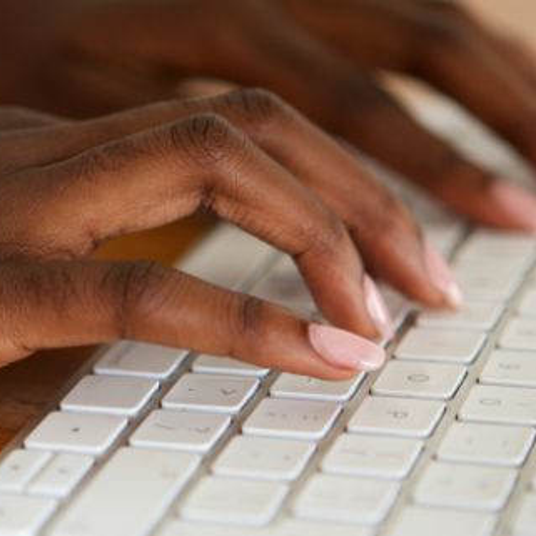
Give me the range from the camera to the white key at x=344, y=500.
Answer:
38.4 centimeters
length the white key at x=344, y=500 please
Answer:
1.5 centimeters
